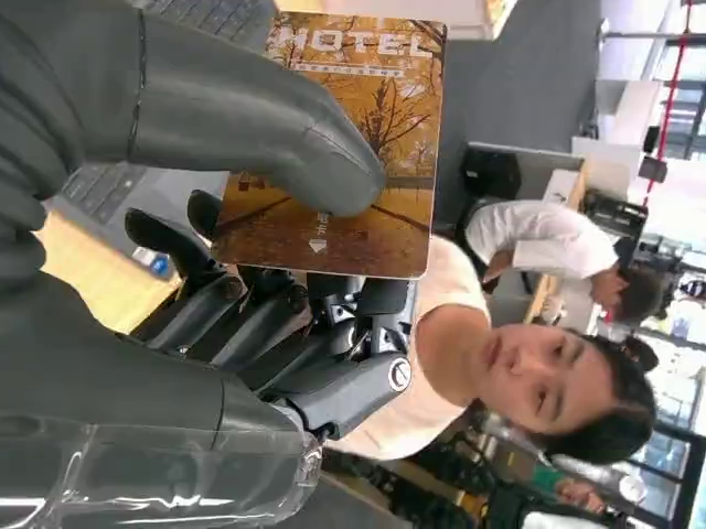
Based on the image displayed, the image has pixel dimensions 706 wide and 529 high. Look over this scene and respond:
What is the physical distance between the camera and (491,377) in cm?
65.3

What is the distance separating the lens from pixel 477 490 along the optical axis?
1.751 metres

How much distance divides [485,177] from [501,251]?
1.183 metres

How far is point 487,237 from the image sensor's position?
7.019ft

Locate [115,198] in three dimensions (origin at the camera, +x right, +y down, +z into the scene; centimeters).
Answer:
(-25.2, -7.0, 51.5)

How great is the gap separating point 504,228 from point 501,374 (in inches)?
61.70

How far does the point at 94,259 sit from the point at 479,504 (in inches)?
66.17

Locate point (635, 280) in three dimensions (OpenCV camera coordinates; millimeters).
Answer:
(1212, 69, 1984)

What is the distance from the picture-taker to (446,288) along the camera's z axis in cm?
78.2

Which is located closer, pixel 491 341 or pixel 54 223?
pixel 54 223

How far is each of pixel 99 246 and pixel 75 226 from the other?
0.110 ft

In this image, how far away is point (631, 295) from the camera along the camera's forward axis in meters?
1.983

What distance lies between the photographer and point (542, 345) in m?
0.626

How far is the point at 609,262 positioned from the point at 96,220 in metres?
1.979

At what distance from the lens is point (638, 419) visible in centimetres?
57.0

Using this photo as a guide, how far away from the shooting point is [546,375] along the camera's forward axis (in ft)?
1.992

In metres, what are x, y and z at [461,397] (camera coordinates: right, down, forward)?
(0.168, 0.206, 0.729)

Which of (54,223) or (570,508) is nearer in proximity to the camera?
(54,223)

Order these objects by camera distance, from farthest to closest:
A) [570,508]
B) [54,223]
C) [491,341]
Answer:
[570,508]
[491,341]
[54,223]

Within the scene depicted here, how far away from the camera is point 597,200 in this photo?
2.894m

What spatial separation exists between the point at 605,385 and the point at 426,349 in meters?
0.262

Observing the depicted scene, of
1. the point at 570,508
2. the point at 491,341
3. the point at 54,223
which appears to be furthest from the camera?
the point at 570,508
